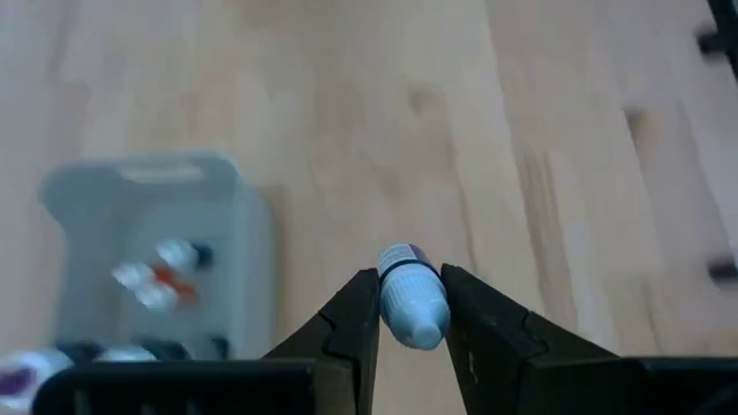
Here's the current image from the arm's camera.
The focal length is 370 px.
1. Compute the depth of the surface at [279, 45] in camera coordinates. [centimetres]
34 centimetres
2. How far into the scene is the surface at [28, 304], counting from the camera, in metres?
0.30 metres
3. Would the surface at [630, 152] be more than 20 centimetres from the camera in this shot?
yes
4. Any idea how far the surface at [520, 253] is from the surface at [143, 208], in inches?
12 inches
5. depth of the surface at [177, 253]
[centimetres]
26 centimetres
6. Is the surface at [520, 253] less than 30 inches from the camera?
yes
